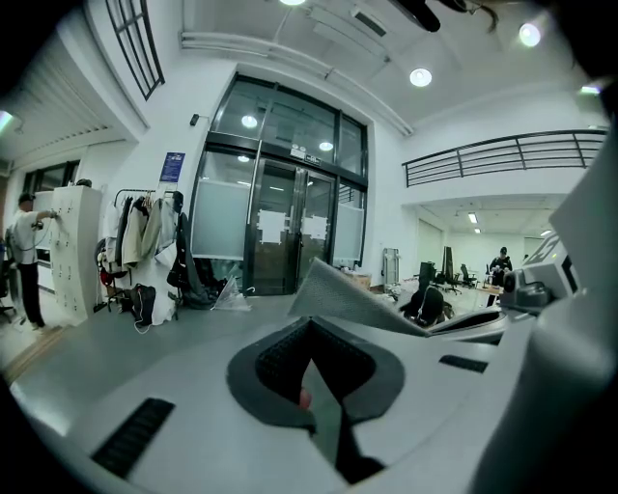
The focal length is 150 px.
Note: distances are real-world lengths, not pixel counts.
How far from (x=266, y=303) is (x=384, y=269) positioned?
2.690 meters

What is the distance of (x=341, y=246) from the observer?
3.132 metres

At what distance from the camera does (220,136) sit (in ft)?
6.020

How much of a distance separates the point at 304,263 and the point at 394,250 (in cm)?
231.3

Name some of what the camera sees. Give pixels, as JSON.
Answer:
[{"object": "thin sheet", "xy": [354, 297]}]

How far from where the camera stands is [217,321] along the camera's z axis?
4.643 feet

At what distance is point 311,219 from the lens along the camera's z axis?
2.721m

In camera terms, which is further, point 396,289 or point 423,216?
point 423,216

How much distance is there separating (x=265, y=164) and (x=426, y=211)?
4.891 metres

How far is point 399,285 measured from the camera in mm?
3278

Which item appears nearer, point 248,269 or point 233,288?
point 233,288

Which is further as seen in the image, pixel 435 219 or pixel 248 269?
pixel 435 219

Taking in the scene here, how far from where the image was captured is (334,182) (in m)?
2.904

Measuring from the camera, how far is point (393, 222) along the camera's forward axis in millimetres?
3333

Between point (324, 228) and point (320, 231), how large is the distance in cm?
12.7

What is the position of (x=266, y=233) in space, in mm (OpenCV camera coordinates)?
(-696, -195, 2372)

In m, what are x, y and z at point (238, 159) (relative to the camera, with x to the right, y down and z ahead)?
(-1.177, -1.437, 2.083)

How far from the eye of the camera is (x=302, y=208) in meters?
2.620
